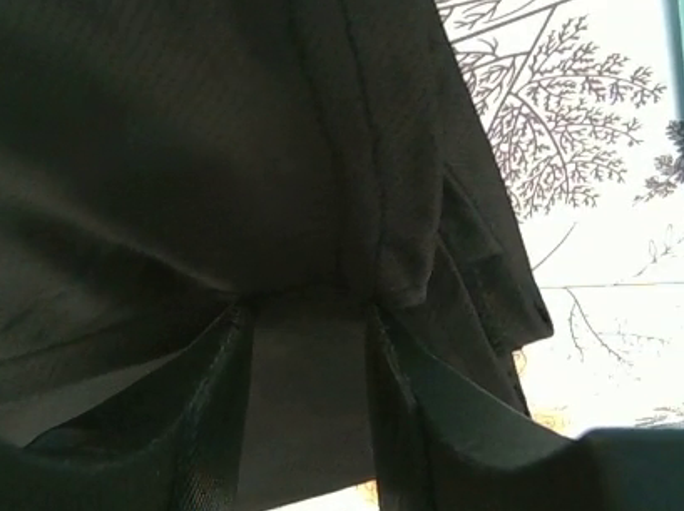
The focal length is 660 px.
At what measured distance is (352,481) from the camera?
0.20 meters

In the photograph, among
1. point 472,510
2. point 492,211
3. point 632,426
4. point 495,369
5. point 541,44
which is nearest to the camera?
point 472,510

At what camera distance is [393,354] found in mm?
111

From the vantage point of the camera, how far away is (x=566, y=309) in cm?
17.6

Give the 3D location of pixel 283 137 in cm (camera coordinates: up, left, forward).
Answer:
(2.2, 1.1, 12.1)

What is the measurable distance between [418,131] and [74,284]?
7.8 cm

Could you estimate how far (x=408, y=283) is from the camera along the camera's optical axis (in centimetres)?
14.3

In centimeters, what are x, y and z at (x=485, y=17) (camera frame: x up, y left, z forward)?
(4.2, -2.5, 11.5)

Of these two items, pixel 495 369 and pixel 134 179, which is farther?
pixel 495 369

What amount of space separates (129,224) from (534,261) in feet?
0.31

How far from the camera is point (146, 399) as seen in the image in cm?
8.9

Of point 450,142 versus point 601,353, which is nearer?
point 450,142

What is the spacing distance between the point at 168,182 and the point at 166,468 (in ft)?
0.24

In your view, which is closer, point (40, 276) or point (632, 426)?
point (40, 276)

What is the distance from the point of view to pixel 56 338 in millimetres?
148

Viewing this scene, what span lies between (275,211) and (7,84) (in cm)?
5.3

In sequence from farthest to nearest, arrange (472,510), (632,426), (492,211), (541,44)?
1. (632,426)
2. (492,211)
3. (541,44)
4. (472,510)

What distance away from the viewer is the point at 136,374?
154mm

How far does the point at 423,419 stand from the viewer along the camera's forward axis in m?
0.08

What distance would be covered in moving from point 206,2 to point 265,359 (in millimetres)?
88

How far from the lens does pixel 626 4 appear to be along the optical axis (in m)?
0.12

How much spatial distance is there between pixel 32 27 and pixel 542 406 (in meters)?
0.17

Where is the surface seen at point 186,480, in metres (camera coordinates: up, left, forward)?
(-0.024, 0.017, 0.070)
